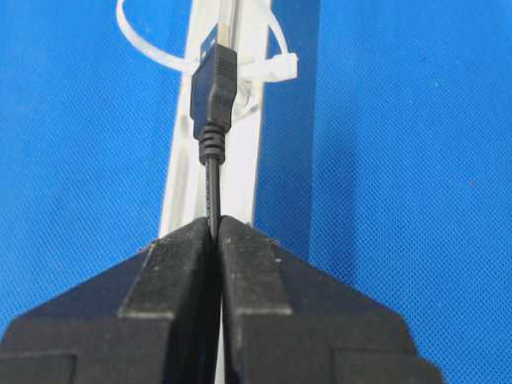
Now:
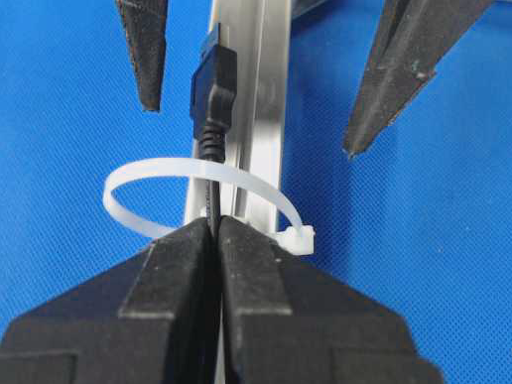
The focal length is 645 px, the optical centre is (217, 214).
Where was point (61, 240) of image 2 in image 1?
[79, 89]
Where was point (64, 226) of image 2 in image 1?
[81, 77]
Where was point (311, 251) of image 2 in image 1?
[296, 74]
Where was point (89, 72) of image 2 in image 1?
out of view
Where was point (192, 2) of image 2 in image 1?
out of view
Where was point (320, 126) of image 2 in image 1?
out of view
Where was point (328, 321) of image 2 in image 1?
on the gripper
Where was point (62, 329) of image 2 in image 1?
on the gripper
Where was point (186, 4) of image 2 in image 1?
out of view
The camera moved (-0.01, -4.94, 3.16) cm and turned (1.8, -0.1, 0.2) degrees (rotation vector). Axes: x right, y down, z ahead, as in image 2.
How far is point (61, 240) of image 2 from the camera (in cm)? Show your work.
Same point in image 1: (79, 89)
Lens distortion: small
With the camera's turn undone = (79, 89) rotated by (-1.8, 0.1, -0.2) degrees = (81, 110)
Disparity in y = 110 − 240 = -130 px
Pixels from centre = 110 − 214 = -104 px
Depth = (focal length × move down − pixels from centre × move ahead) / disparity = (645 × (-4.94) − (-104) × 3.16) / (-130) = (-3186.3 − (-328.64)) / (-130) = -2857.66 / (-130) = 22.0 cm
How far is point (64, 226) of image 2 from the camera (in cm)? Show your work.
Same point in image 1: (81, 77)
Lens distortion: small
With the camera's turn undone = (81, 77) rotated by (-1.8, 0.1, -0.2) degrees = (83, 99)
Disparity in y = 99 − 226 = -127 px
Pixels from centre = 99 − 214 = -115 px
Depth = (focal length × move down − pixels from centre × move ahead) / disparity = (645 × (-4.94) − (-115) × 3.16) / (-127) = (-3186.3 − (-363.4)) / (-127) = -2822.9 / (-127) = 22.2 cm
